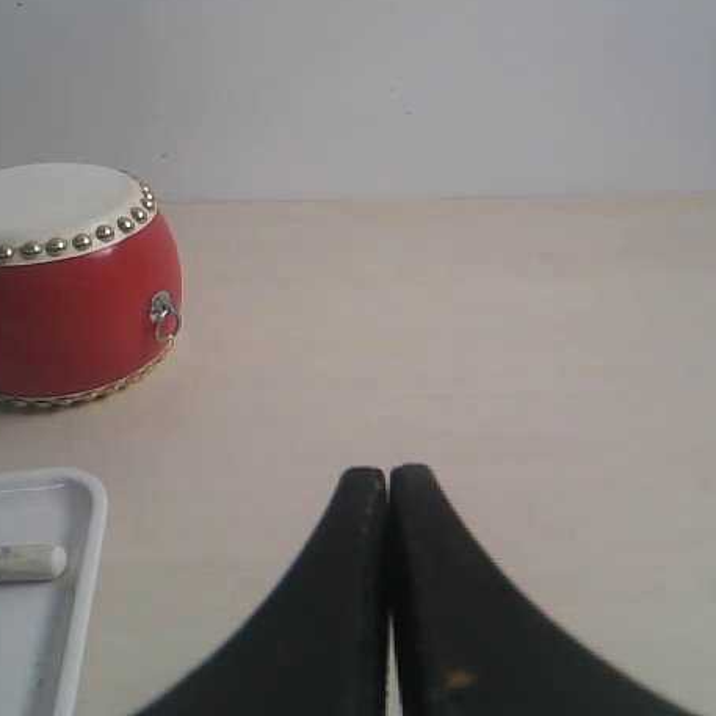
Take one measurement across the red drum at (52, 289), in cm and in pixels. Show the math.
Real span ≈ 14.2 cm
Edges: (24, 167), (78, 402)
Span in the image = √((78 − 24)² + (402 − 167)²) = 241 px
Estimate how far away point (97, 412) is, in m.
0.43
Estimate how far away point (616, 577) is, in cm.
34.4
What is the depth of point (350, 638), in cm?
7.3
